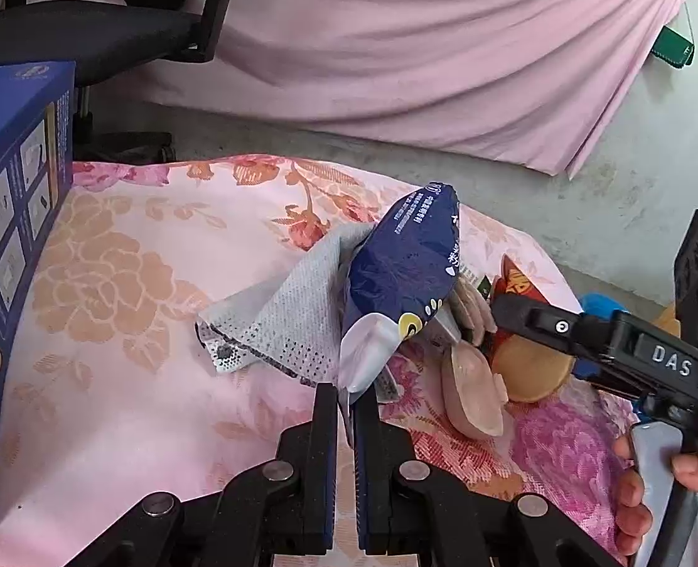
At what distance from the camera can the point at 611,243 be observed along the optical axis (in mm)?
1615

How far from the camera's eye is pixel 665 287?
1978mm

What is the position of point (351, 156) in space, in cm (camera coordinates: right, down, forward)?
(1.0, -40.1, 117.7)

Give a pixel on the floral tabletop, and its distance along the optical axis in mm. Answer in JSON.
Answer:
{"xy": [137, 313], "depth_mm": 156}

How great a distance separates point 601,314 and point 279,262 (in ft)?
1.703

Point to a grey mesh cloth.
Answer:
(282, 319)

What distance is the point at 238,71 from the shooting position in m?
0.857

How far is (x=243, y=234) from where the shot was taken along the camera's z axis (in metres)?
0.229

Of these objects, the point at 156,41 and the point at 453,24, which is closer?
the point at 156,41

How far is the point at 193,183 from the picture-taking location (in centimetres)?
26.3

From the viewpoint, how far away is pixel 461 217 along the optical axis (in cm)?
38.6

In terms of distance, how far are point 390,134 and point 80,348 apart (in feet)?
3.484

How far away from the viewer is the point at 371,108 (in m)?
0.983

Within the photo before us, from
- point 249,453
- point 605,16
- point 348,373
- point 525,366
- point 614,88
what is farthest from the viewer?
point 614,88

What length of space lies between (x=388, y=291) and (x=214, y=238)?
119 millimetres

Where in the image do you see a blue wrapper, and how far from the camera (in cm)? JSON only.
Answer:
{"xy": [404, 257], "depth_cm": 16.3}

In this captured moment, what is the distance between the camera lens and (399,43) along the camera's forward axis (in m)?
0.865

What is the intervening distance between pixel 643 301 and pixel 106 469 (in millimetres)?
2704

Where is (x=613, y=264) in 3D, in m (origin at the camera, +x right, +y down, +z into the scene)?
(1.432, -0.117, 1.730)

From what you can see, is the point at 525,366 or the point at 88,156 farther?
the point at 88,156
